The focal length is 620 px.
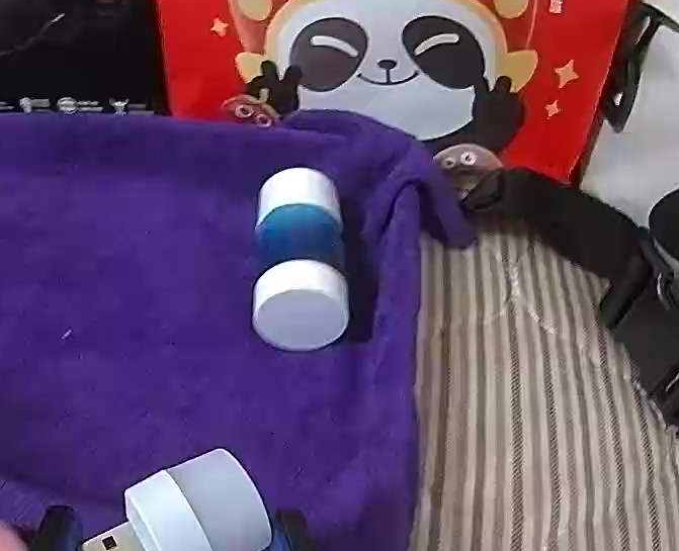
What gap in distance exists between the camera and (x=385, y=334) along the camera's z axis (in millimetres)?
223

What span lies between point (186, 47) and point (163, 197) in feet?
0.265

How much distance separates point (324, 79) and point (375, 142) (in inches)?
1.71

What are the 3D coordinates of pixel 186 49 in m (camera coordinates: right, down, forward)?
(-0.072, -0.119, 0.301)

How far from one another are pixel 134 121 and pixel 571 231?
0.748ft

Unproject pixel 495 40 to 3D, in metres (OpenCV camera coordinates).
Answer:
(0.079, -0.112, 0.279)

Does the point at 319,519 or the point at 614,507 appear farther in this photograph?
the point at 614,507

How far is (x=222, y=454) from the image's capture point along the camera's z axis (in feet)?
0.371

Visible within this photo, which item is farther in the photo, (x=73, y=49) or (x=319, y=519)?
(x=73, y=49)

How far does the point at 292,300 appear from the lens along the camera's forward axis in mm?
225

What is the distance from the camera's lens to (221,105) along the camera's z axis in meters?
0.317

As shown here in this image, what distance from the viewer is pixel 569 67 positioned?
28.4cm

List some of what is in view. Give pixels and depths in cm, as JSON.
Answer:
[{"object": "white USB lamp", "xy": [198, 525], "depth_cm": 10.0}]

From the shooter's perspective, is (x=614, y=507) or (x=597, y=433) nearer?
(x=614, y=507)

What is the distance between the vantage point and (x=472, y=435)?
23.3cm

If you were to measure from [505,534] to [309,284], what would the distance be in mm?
114

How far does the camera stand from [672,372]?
0.242 meters

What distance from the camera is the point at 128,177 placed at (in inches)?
11.99
